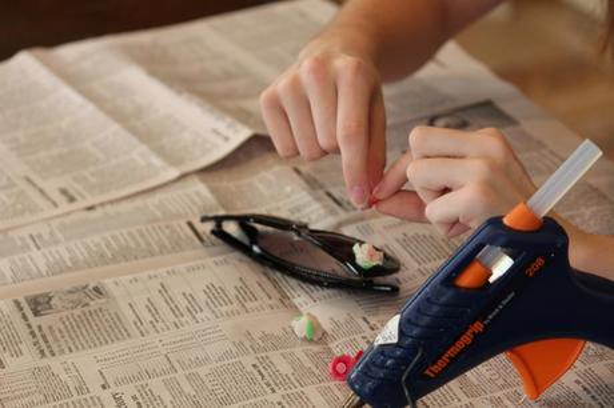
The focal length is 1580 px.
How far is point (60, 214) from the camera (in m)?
1.02
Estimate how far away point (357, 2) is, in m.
1.14
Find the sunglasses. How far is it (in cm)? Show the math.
Pixel: (302, 251)
Endpoints: (200, 219), (398, 288)
Apparent size = √((398 − 200)² + (288 − 219)²) = 210 px
Real size ≈ 13.0 cm
Depth = focal length × real size ÷ apparent size = 1580 × 13.0 ÷ 210 = 97.8 cm
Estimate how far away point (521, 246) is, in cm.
77.7
